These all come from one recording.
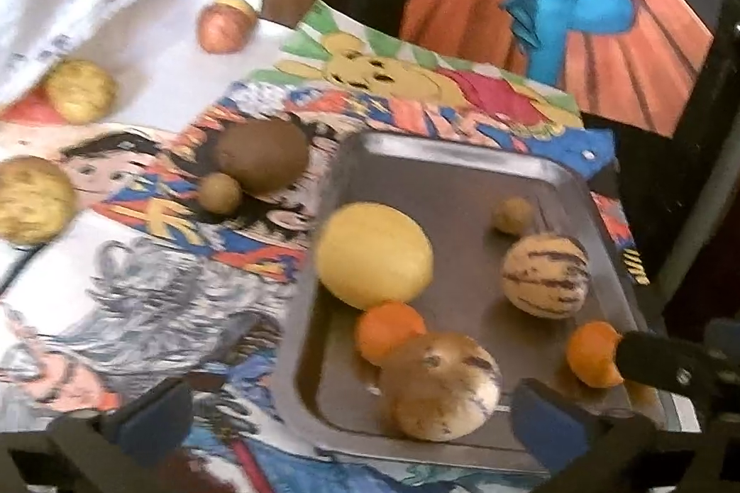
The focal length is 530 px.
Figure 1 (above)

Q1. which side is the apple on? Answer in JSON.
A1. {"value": "left"}

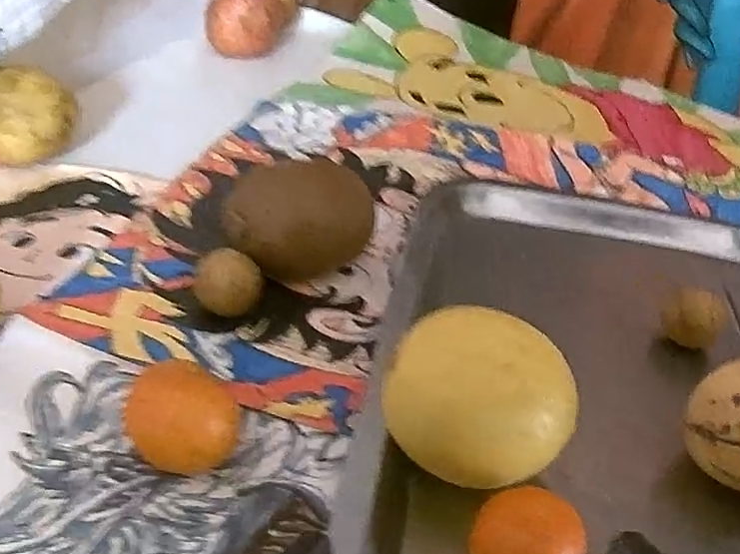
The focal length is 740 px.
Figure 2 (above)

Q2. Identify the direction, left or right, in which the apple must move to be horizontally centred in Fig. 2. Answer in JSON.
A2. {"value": "right"}

